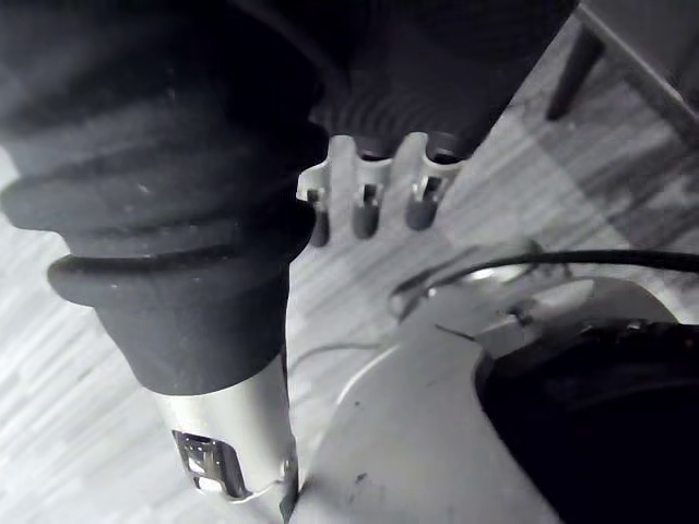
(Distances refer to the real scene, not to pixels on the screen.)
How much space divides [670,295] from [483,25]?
2.059 feet

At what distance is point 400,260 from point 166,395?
535 millimetres

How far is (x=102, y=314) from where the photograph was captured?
65mm

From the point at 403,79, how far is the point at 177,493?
84.6cm

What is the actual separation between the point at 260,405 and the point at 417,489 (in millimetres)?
64

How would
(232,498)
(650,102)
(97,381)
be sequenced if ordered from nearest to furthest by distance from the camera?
(232,498)
(650,102)
(97,381)

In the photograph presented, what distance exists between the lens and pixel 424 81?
0.074m

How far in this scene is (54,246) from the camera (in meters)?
0.757

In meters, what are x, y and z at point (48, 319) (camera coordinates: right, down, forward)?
(-0.689, 0.097, 0.763)

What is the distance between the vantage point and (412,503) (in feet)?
0.358

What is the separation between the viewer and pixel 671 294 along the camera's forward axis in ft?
1.601

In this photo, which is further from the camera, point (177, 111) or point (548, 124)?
point (548, 124)

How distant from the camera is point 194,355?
75 mm

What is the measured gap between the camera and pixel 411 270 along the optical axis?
587 millimetres

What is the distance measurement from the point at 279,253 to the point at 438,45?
52 mm

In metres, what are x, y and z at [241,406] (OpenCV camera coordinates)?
(-0.027, 0.034, 0.088)

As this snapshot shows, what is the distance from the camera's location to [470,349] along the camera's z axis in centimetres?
17.1

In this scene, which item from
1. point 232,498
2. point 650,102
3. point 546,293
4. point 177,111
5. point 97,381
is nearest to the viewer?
point 177,111

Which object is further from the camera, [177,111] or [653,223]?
[653,223]

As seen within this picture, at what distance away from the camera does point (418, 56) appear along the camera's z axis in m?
0.066

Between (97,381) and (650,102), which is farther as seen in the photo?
(97,381)

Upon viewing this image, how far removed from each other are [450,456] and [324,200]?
12.2cm

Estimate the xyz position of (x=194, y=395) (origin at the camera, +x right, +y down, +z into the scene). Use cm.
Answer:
(-3.7, 2.9, 8.2)
